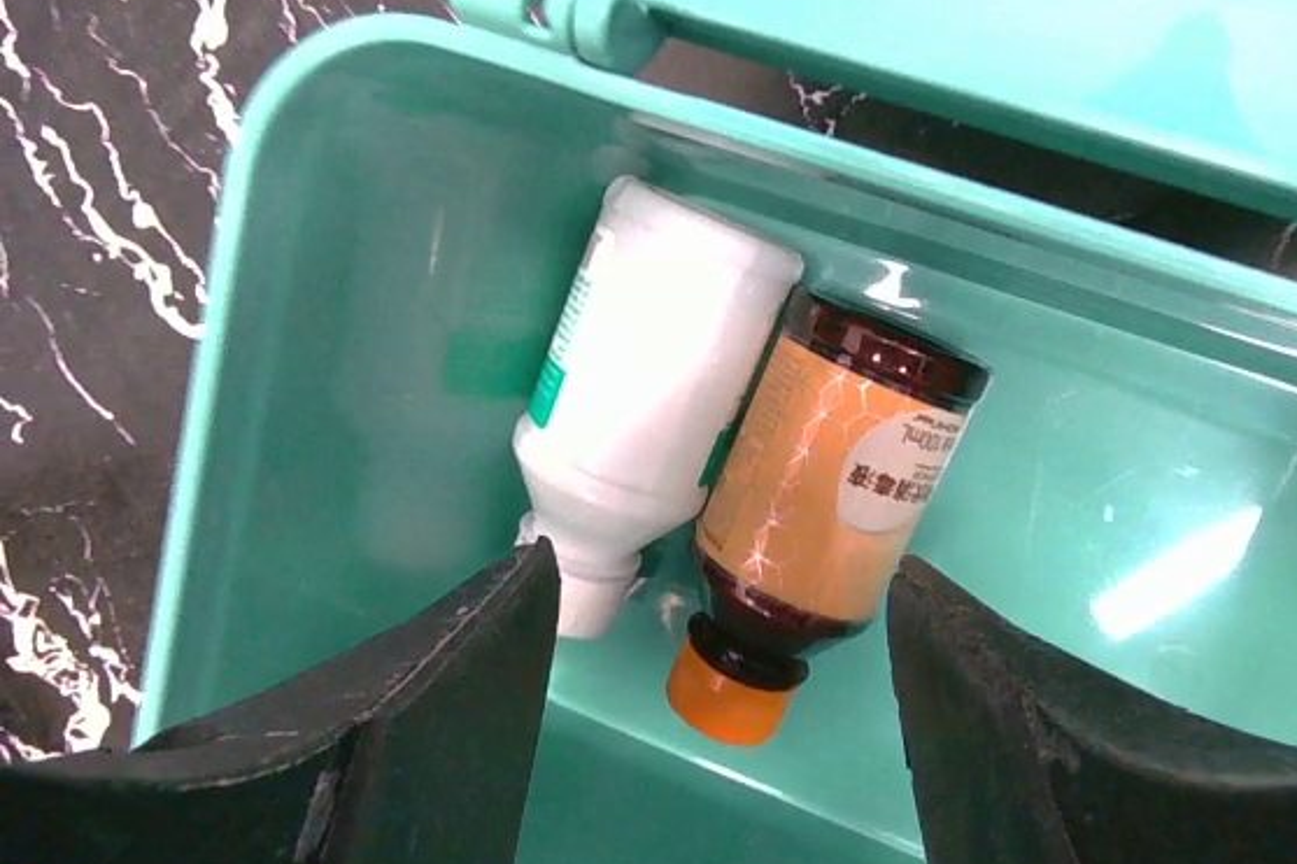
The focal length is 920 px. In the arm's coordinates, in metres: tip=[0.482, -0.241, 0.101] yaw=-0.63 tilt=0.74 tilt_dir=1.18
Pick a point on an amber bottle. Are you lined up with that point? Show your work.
Amber bottle: pixel (855, 418)
Going straight down, the gripper lands at: (759, 519)
Offset right in the image ≈ 0.019 m
Offset up in the image ≈ 0.021 m
Image right, in the arm's axes = (cos(yaw), sin(yaw)) = (cos(-0.63), sin(-0.63)) = (0.808, -0.589)
Image up, in the arm's axes = (-sin(yaw), cos(yaw)) = (0.589, 0.808)
Move = offset right · image right + offset up · image up = 0.019 · (0.808, -0.589) + 0.021 · (0.589, 0.808) = (0.028, 0.006) m
Goal = tip + move = (0.482, -0.241) + (0.028, 0.006) = (0.510, -0.235) m
Length of the move = √(0.028² + 0.006²) = 0.029 m
Lined up (within 0.02 m)? 0.029 ≥ 0.02, so no
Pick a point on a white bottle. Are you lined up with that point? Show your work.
White bottle: pixel (681, 289)
Going straight down, the gripper lands at: (759, 519)
Offset right in the image ≈ -0.016 m
Offset up in the image ≈ 0.045 m
Image right, in the arm's axes = (cos(yaw), sin(yaw)) = (cos(-0.63), sin(-0.63)) = (0.808, -0.589)
Image up, in the arm's axes = (-sin(yaw), cos(yaw)) = (0.589, 0.808)
Move = offset right · image right + offset up · image up = -0.016 · (0.808, -0.589) + 0.045 · (0.589, 0.808) = (0.014, 0.046) m
Goal = tip + move = (0.482, -0.241) + (0.014, 0.046) = (0.496, -0.195) m
Length of the move = √(0.014² + 0.046²) = 0.048 m
Lined up (within 0.02 m)? 0.048 ≥ 0.02, so no
